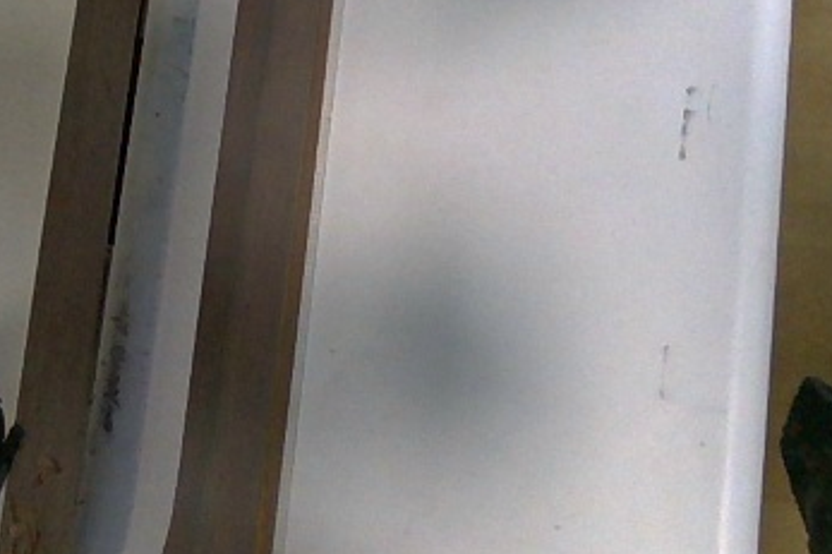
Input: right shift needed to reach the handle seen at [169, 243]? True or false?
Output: false
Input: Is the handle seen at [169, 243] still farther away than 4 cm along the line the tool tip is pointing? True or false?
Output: false
